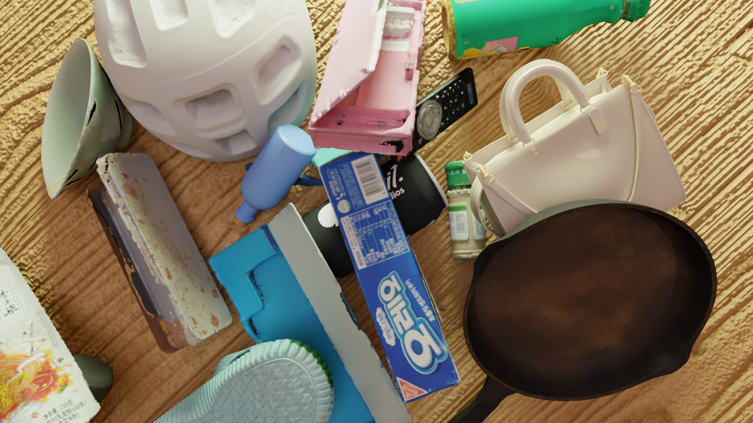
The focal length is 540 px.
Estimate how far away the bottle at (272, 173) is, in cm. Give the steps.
Edges: (301, 129), (240, 221)
True size across the line of sight ~ 12.0 cm
Size in pixels = sqrt((301 - 240)**2 + (221 - 129)**2) = 110 px
Depth = focal length * true size / size in pixels = 540 * 12.0 / 110 = 58.9 cm
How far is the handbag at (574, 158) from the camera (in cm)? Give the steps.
Edges: (464, 161), (674, 162)
True size across the line of sight ~ 20.6 cm
Size in pixels = sqrt((674 - 464)**2 + (162 - 161)**2) = 210 px
Depth = focal length * true size / size in pixels = 540 * 20.6 / 210 = 53.0 cm
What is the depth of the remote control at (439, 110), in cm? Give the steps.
Edges: (471, 68), (410, 152)
True size across the line of sight ~ 10.9 cm
Size in pixels = sqrt((471 - 410)**2 + (152 - 68)**2) = 104 px
Depth = focal length * true size / size in pixels = 540 * 10.9 / 104 = 56.6 cm
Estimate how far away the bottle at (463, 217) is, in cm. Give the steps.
Edges: (461, 160), (470, 261)
True size across the line of sight ~ 11.0 cm
Size in pixels = sqrt((470 - 461)**2 + (261 - 160)**2) = 101 px
Depth = focal length * true size / size in pixels = 540 * 11.0 / 101 = 58.8 cm
